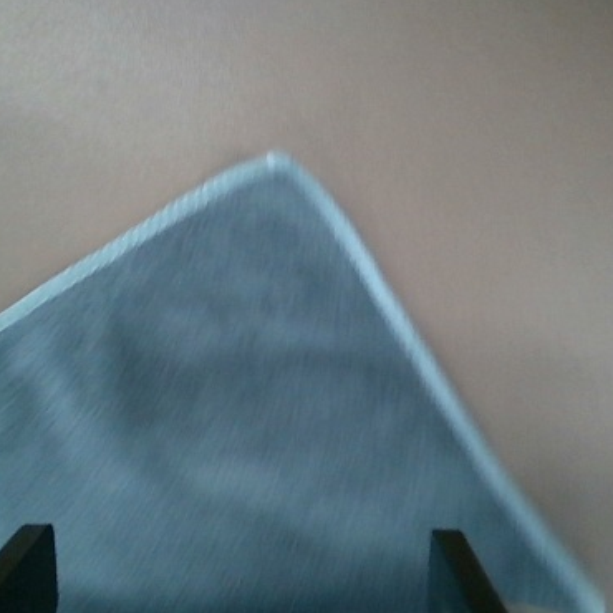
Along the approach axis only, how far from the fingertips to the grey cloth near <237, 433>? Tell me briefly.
The approach depth from the fingertips to the grey cloth near <237, 433> is about 68 millimetres.
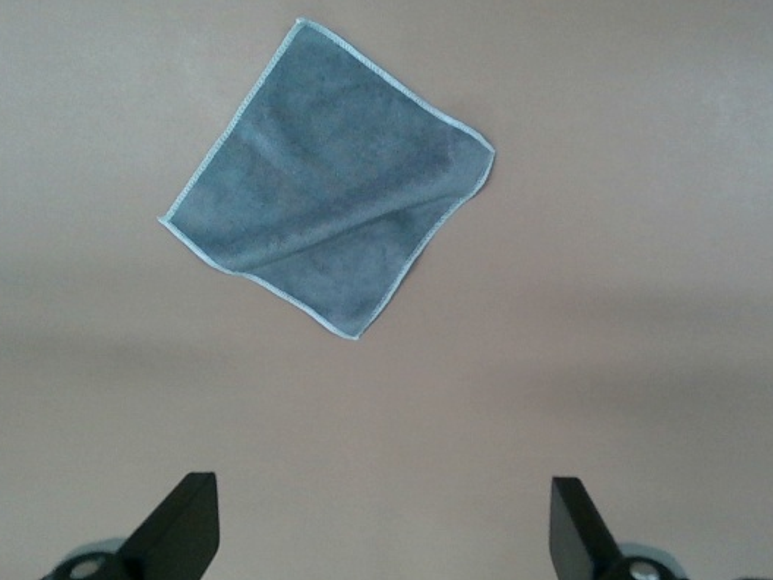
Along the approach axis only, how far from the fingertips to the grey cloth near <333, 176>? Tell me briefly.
The approach depth from the fingertips to the grey cloth near <333, 176> is about 387 millimetres.
